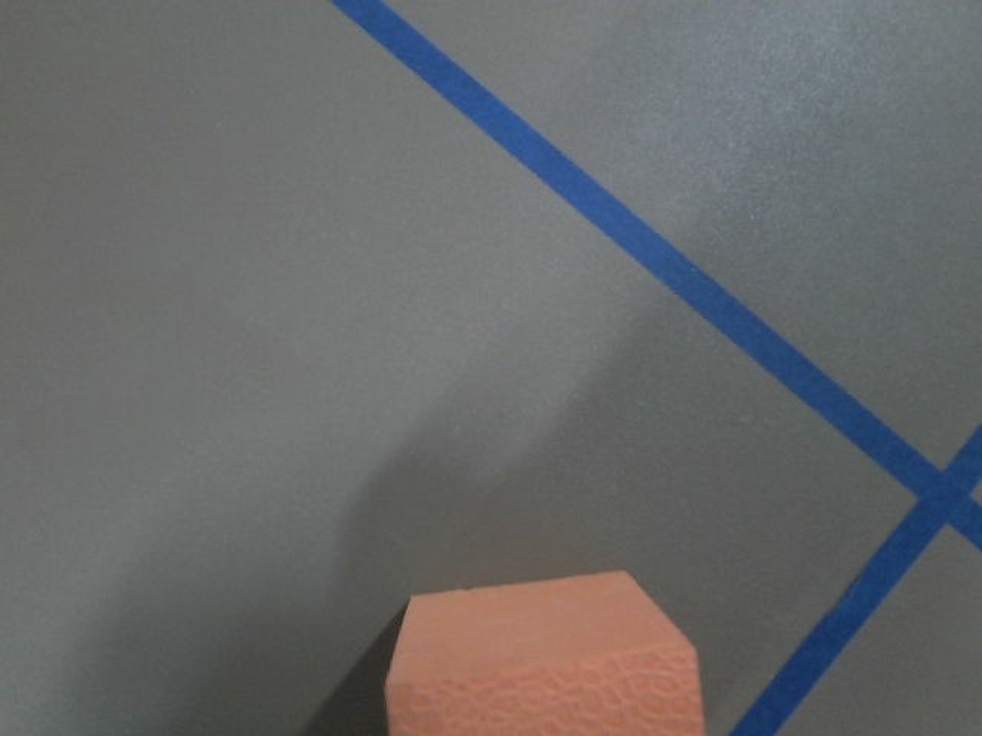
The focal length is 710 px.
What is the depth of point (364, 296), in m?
0.201
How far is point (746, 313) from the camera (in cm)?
20.3
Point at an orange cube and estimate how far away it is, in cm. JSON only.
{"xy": [571, 655], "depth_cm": 14.0}
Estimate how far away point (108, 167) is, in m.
0.202
